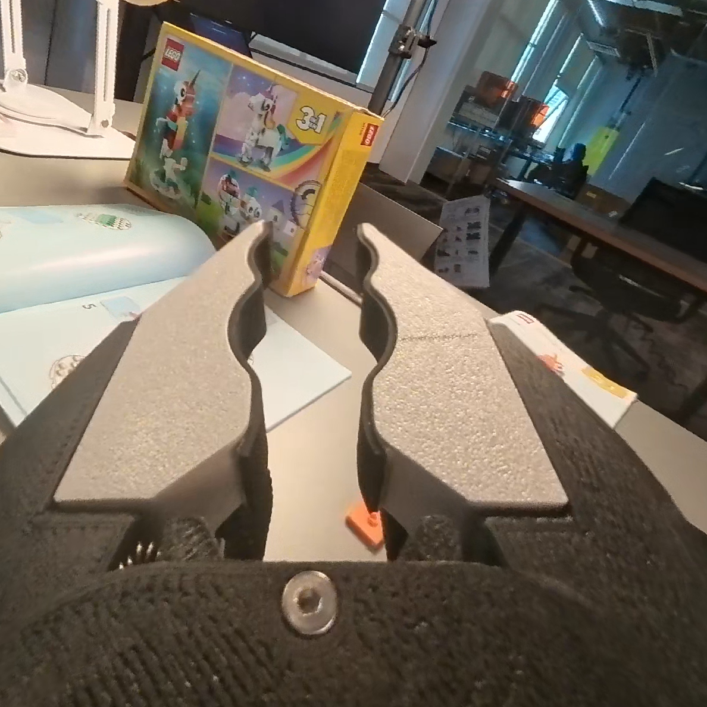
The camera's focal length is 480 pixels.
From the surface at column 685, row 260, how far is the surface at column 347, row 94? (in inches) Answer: roughly 127.4 inches
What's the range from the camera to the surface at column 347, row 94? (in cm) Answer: Looks like 417.3 centimetres.
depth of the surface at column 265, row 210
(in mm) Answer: The depth is 334 millimetres.
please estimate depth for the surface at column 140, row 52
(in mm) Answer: Its depth is about 1361 millimetres.
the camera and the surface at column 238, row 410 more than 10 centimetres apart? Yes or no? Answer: No
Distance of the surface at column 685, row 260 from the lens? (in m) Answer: 2.143 metres from the camera.
